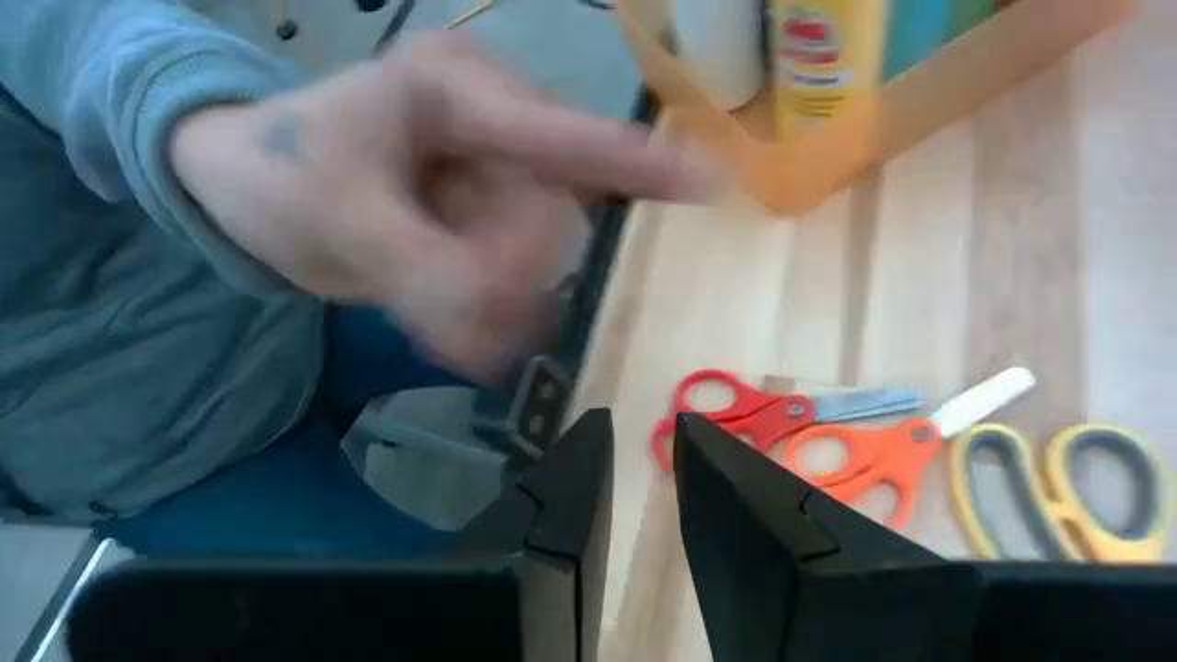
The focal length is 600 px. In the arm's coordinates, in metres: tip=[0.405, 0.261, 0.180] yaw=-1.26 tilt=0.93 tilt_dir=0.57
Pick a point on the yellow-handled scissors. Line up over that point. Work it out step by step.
Yellow-handled scissors: pixel (1076, 539)
Going straight down, the gripper lands at: (744, 577)
Error right in the picture: about 0.130 m
Error up in the picture: about 0.009 m
Picture right, in the arm's axes = (cos(yaw), sin(yaw)) = (cos(-1.26), sin(-1.26)) = (0.306, -0.952)
Picture up, in the arm's axes = (-sin(yaw), cos(yaw)) = (0.952, 0.306)
Move = error right * picture right + error up * picture up = 0.130 * (0.306, -0.952) + 0.009 * (0.952, 0.306) = (0.048, -0.121) m
Goal = tip + move = (0.405, 0.261) + (0.048, -0.121) = (0.453, 0.140) m
Length of the move = sqrt(0.048^2 + (-0.121)^2) = 0.130 m
Lined up to begin with (within 0.02 m)? 0.130 >= 0.02, so no
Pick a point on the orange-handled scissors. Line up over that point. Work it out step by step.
Orange-handled scissors: pixel (892, 451)
Going straight down, the gripper lands at: (744, 577)
Error right in the picture: about 0.071 m
Error up in the picture: about 0.049 m
Picture right, in the arm's axes = (cos(yaw), sin(yaw)) = (cos(-1.26), sin(-1.26)) = (0.306, -0.952)
Picture up, in the arm's axes = (-sin(yaw), cos(yaw)) = (0.952, 0.306)
Move = error right * picture right + error up * picture up = 0.071 * (0.306, -0.952) + 0.049 * (0.952, 0.306) = (0.068, -0.053) m
Goal = tip + move = (0.405, 0.261) + (0.068, -0.053) = (0.473, 0.208) m
Length of the move = sqrt(0.068^2 + (-0.053)^2) = 0.086 m
Lined up to begin with (within 0.02 m)? 0.086 >= 0.02, so no
